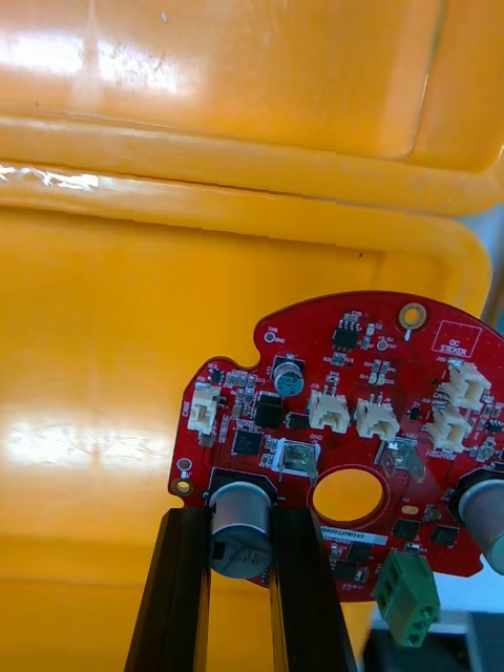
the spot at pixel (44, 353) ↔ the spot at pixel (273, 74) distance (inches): 7.3
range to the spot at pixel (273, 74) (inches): 7.4
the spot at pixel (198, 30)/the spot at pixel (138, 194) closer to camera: spot at pixel (138, 194)
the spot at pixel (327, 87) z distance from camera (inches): 7.5
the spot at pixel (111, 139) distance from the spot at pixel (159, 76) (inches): 2.9
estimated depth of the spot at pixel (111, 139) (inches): 5.3
